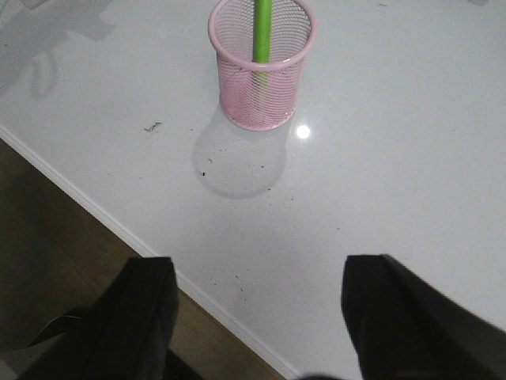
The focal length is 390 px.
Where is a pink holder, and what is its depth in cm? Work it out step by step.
Pixel: (258, 91)
Edges: (217, 65), (303, 65)
Size in the image = 303 - 217 = 86 px
Real size: about 7.2 cm
Depth = focal length * real size / size in the image = 390 * 7.2 / 86 = 32.7 cm
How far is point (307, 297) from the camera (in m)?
0.327
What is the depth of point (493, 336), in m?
0.074
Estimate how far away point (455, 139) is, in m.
0.395
